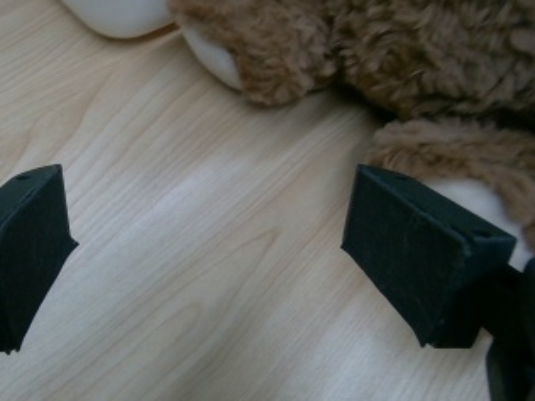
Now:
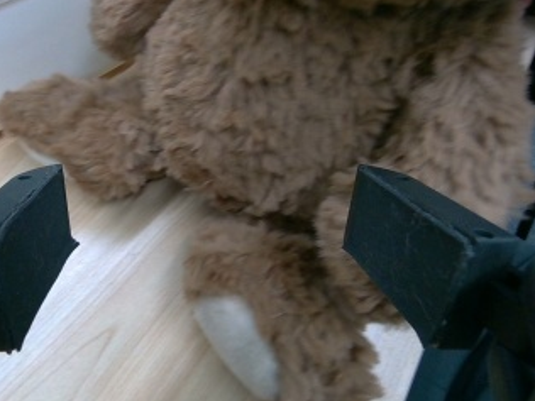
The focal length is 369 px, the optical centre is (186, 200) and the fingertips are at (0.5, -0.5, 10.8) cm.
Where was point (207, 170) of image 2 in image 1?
[425, 54]
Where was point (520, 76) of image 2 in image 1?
out of view
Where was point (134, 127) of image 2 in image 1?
[312, 23]
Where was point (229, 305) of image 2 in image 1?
[459, 191]
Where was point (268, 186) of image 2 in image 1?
[505, 72]
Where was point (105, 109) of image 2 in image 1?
[282, 2]
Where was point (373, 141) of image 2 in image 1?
out of view
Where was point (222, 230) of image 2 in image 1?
[427, 126]
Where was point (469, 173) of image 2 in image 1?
out of view
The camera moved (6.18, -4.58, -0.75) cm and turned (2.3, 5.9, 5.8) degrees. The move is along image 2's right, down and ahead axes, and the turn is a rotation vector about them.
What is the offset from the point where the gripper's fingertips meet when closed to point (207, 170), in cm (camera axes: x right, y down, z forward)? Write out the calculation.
In image 1: (425, 54)
Lens distortion: small
With the camera's turn undone = (425, 54) rotated by (-2.3, -5.9, -5.8) degrees = (357, 59)
Parallax in x = 357 - 207 = 150 px
Pixels from centre = 357 - 186 = 171 px
Depth = (focal length * move right - pixels from centre * move ahead) / parallax = (369 * 6.18 - 171 * (-0.75)) / 150 = (2280.42 - (-128.25)) / 150 = 2408.67 / 150 = 16.1 cm
Right of the camera = (x - centre x) * depth / focal length = (207 - 186) * 16.1 / 369 = 0.9 cm
Down from the camera = (y - centre y) * depth / focal length = (170 - 200) * 16.1 / 369 = -1.3 cm
Offset = (right, down, depth) - fingertips = (0.9, -1.3, 16.1) - (0.5, -0.5, 10.8) = (0.4, -0.8, 5.3) cm
If I closed now, would that point be between the fingertips? no
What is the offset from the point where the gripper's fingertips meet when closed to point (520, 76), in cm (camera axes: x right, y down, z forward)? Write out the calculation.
In image 1: out of view, so can't triangulate
Depth by eye: about 10.8 cm
Right of the camera = (x - centre x) * depth / focal length = (520 - 186) * 10.8 / 369 = 9.8 cm
Down from the camera = (y - centre y) * depth / focal length = (76 - 200) * 10.8 / 369 = -3.6 cm
Offset = (right, down, depth) - fingertips = (9.8, -3.6, 10.8) - (0.5, -0.5, 10.8) = (9.3, -3.1, 0.0) cm
If I closed now, would that point be between the fingertips? no
